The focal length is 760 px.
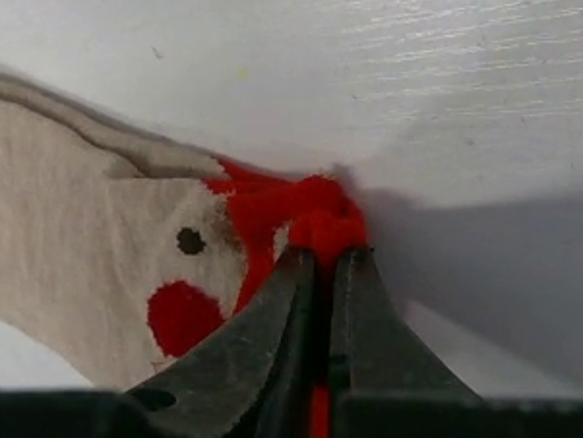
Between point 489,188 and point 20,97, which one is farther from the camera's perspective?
point 20,97

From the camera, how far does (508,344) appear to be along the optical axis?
140mm

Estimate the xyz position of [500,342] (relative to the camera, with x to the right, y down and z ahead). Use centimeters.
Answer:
(3.9, 2.3, 14.1)

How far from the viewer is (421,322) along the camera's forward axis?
0.15 meters

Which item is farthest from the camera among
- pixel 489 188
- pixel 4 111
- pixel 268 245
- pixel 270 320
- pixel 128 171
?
pixel 4 111

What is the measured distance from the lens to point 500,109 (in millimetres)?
121

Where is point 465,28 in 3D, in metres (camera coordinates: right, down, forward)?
(0.028, -0.031, 0.118)

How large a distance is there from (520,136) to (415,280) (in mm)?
39

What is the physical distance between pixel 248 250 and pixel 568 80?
72mm

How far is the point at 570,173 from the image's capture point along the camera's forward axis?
0.385 ft

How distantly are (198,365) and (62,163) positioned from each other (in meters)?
0.12

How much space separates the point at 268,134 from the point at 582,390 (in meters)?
0.08

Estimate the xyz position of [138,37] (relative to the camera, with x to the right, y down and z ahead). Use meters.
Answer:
(-0.033, -0.040, 0.169)

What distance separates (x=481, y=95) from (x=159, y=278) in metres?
0.09

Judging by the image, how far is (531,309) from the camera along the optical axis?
0.437 feet

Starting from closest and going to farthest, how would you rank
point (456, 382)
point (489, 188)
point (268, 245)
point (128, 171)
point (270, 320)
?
point (456, 382) < point (270, 320) < point (489, 188) < point (268, 245) < point (128, 171)

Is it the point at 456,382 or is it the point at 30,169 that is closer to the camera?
the point at 456,382

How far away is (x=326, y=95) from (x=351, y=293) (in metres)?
0.04

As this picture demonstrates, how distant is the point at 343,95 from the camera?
14.0cm

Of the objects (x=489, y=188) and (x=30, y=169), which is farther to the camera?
(x=30, y=169)

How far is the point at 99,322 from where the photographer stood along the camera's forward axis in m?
0.20

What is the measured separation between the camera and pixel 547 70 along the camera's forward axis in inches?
4.44

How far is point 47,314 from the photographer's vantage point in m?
0.22
